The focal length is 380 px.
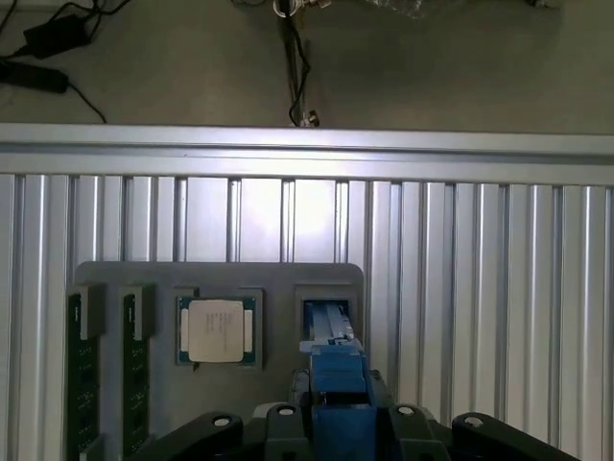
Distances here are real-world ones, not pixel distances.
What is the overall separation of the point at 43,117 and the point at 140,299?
120.5 cm

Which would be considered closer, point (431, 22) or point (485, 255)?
point (485, 255)

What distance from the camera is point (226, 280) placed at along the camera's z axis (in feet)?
0.877

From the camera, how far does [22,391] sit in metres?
0.276

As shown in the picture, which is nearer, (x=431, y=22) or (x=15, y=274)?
(x=15, y=274)

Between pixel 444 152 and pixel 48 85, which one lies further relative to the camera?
pixel 48 85

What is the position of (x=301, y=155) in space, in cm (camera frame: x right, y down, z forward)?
(-0.3, -6.0, 28.3)

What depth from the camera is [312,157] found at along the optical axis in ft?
0.929

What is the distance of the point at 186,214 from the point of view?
11.05 inches

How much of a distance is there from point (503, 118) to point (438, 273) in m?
1.052

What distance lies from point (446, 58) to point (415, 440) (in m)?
1.259

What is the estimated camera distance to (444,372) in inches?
10.97

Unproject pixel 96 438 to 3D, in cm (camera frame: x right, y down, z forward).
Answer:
(-14.6, 14.2, 26.1)

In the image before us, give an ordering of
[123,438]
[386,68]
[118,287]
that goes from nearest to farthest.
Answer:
[123,438], [118,287], [386,68]

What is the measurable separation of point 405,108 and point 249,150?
96.1 cm

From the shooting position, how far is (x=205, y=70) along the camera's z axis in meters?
1.150

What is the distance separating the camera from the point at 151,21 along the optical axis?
115.1cm

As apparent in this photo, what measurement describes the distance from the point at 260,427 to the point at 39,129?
285mm

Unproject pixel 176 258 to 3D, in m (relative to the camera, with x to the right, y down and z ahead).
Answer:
(-0.097, 0.018, 0.280)

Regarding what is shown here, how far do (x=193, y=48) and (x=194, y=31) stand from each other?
5.5 centimetres

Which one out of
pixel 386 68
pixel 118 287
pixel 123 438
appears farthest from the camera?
pixel 386 68

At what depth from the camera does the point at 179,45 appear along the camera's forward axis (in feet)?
3.776

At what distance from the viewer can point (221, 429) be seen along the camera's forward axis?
0.098 metres
